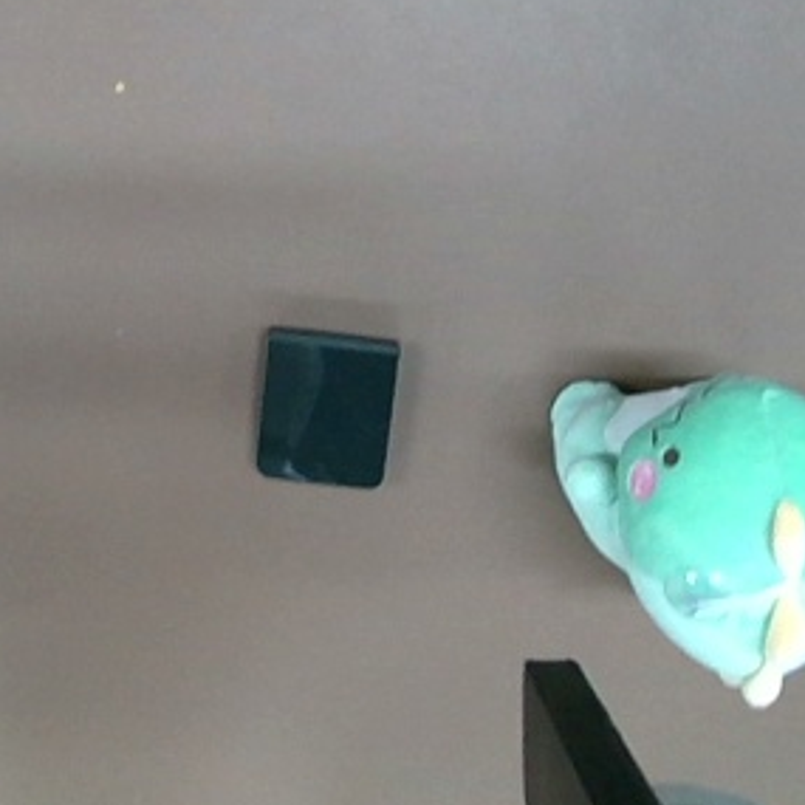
- How do the phone and the dinosaur compare, which is closer to the camera?
- the dinosaur
- How broad is the phone? Measure in centimeters.
- 7.1 cm
